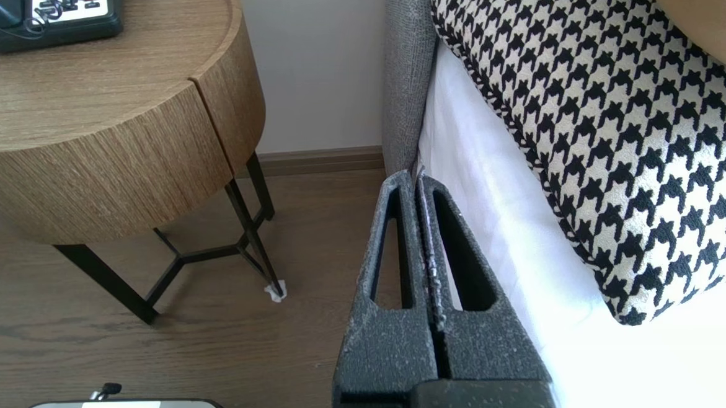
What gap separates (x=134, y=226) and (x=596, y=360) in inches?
17.73

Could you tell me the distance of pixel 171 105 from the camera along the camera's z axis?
391mm

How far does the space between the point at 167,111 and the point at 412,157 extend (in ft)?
1.15

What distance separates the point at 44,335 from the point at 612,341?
3.348ft

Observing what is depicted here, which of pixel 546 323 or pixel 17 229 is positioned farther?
pixel 17 229

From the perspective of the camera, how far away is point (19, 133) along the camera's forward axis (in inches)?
14.38

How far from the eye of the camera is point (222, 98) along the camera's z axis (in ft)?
1.43

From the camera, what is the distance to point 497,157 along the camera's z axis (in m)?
0.29

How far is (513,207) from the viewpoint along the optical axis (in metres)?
0.27

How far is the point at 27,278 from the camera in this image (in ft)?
3.04

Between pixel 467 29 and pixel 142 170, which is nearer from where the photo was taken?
pixel 467 29

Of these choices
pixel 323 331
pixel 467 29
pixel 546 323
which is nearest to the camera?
pixel 546 323

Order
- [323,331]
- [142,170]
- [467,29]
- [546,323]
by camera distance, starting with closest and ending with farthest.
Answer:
1. [546,323]
2. [467,29]
3. [142,170]
4. [323,331]

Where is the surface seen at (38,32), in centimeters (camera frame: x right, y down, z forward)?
(-33.9, -17.9, 42.8)

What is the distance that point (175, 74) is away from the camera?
413 mm

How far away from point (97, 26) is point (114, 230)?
8.69 inches

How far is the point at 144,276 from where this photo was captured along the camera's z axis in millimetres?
912

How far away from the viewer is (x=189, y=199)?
0.47 m

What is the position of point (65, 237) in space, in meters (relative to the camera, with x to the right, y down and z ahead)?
(-0.318, 0.036, 0.438)

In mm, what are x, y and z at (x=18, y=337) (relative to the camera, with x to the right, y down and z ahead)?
(-705, 272, 844)

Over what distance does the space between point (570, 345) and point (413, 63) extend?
352 millimetres

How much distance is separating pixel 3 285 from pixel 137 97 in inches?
32.93

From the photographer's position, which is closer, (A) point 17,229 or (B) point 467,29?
(B) point 467,29
